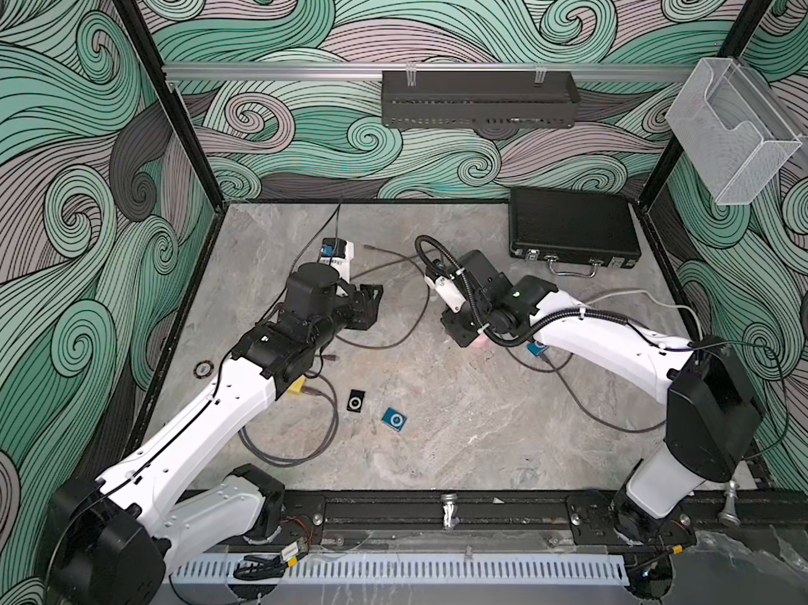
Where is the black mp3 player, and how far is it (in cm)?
(357, 397), 87.7 cm
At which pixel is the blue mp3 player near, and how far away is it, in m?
(396, 420), 0.849 m
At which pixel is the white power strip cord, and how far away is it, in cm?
(670, 306), 102.6 cm
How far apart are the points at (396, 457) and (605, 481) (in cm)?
37.3
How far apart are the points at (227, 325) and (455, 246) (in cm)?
56.4
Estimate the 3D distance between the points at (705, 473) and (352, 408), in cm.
58.5
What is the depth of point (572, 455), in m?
0.822
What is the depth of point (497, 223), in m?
1.194
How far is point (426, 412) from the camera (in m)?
0.870
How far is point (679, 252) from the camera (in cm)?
113.4
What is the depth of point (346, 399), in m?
0.882
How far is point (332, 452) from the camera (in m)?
0.824
